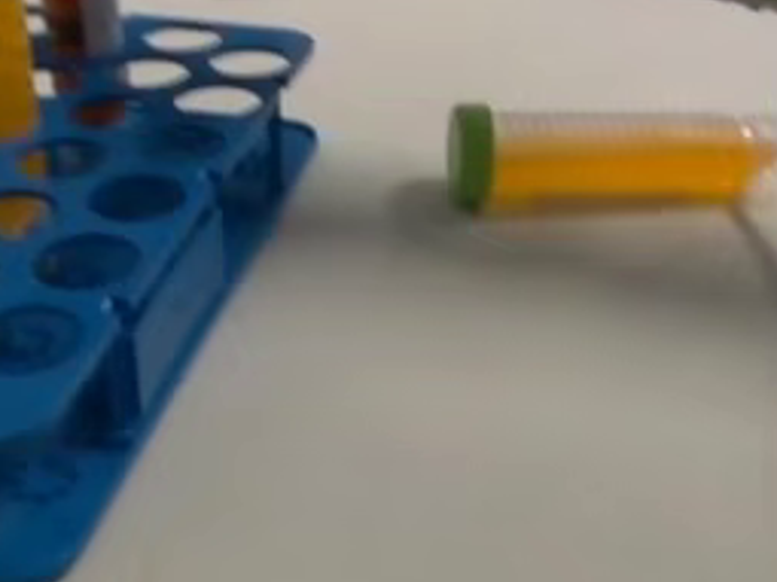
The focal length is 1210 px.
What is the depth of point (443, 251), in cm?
38.7
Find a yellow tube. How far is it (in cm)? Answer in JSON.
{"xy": [638, 153], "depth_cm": 40.5}
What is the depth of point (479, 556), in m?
0.272
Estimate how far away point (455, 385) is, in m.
0.327
